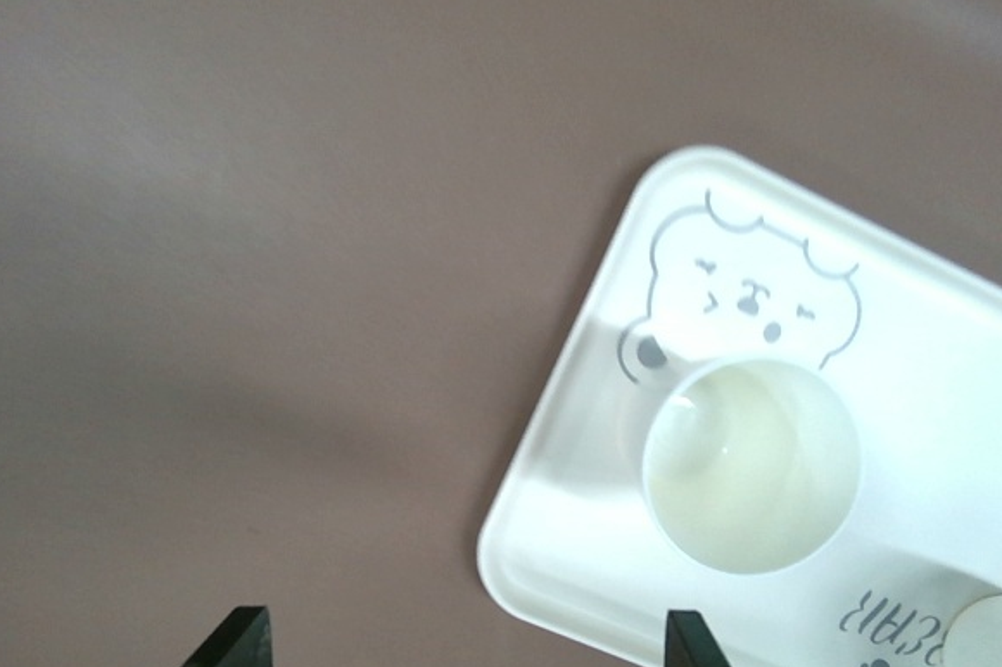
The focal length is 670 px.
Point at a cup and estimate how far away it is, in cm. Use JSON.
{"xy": [752, 453], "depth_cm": 30.6}
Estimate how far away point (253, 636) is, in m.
0.143
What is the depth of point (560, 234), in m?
0.292
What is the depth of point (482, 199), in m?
0.288
